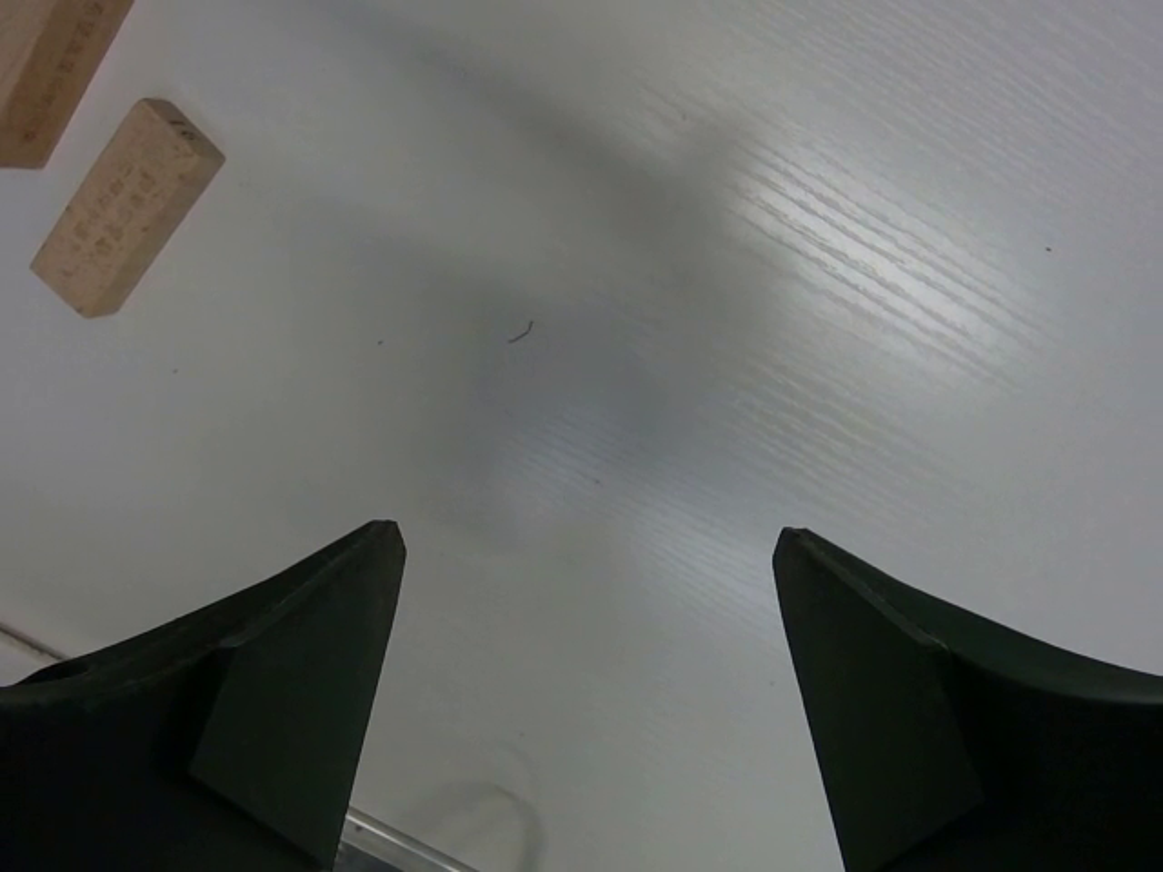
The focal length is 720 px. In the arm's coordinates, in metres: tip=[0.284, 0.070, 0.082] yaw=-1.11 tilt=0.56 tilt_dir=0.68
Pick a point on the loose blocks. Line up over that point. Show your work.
Loose blocks: pixel (128, 204)
Going straight down, the gripper lands at: (624, 418)
Gap right in the picture ≈ -0.159 m
Gap up in the picture ≈ 0.071 m
Picture right, in the arm's axes = (cos(yaw), sin(yaw)) = (cos(-1.11), sin(-1.11)) = (0.445, -0.896)
Picture up, in the arm's axes = (-sin(yaw), cos(yaw)) = (0.896, 0.445)
Move = gap right × picture right + gap up × picture up = -0.159 × (0.445, -0.896) + 0.071 × (0.896, 0.445) = (-0.007, 0.174) m
Target = tip + move = (0.284, 0.070) + (-0.007, 0.174) = (0.277, 0.244) m
Length of the move = √((-0.007)² + 0.174²) = 0.174 m
Lined up to begin with (within 0.02 m)? 0.174 ≥ 0.02, so no
